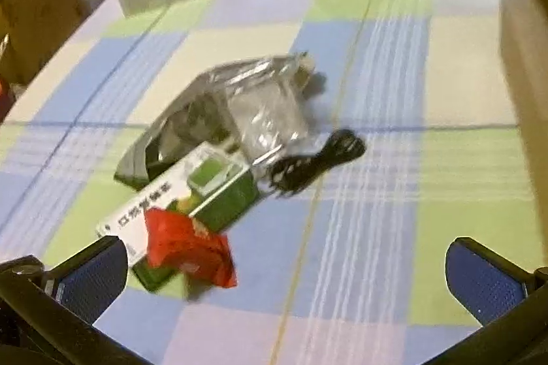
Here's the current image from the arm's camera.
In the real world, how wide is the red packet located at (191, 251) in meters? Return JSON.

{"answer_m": 0.035}

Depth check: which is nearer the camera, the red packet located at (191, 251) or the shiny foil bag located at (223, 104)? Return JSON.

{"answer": "red packet"}

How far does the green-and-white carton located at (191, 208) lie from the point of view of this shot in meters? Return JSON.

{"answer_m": 0.336}

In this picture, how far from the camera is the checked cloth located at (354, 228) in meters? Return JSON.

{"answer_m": 0.333}

